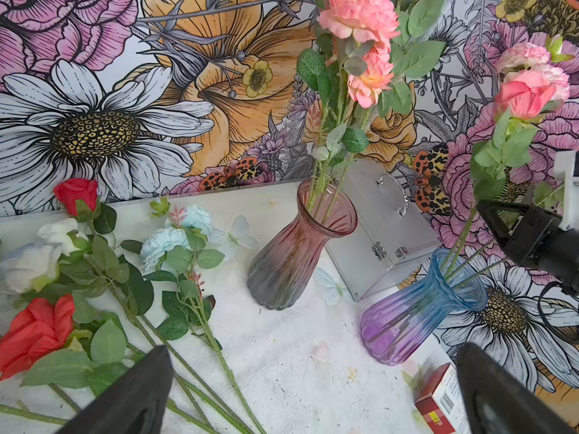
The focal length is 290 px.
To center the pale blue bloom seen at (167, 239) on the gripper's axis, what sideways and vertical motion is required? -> left: 23 centimeters, down: 16 centimeters
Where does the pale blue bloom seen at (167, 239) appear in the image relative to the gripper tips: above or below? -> above
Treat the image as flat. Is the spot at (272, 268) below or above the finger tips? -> above
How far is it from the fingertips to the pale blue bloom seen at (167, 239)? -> 41 centimeters
